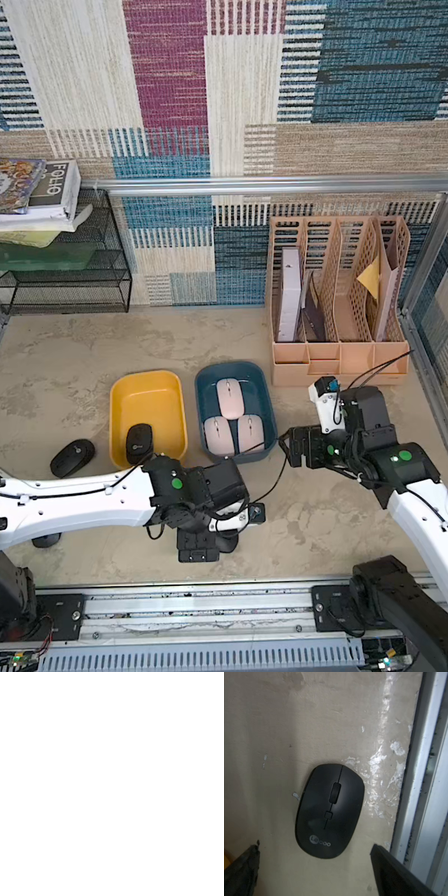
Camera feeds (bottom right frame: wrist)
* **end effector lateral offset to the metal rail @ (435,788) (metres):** 0.112 to the right
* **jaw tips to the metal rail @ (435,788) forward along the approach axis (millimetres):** 42
